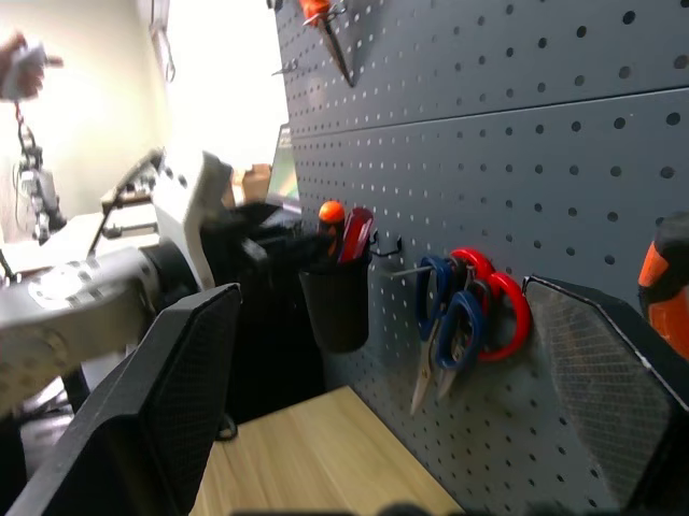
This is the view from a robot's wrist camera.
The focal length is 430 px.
(1) What's farther from the viewpoint: the spot at pixel (502, 428) or the spot at pixel (174, 444)? Reply in plain English.
Solution: Between the spot at pixel (502, 428) and the spot at pixel (174, 444), the greater distance from the camera belongs to the spot at pixel (502, 428).
(2) Determine the distance from the spot at pixel (224, 264) to the spot at pixel (86, 261). Reply in plain English.
Solution: The distance of the spot at pixel (224, 264) from the spot at pixel (86, 261) is about 3.3 in.
(3) Quick check: how far is the spot at pixel (476, 218) from the spot at pixel (383, 116)? Reply in plain English.
Solution: The 3D distance between the spot at pixel (476, 218) and the spot at pixel (383, 116) comes to 5.6 in.
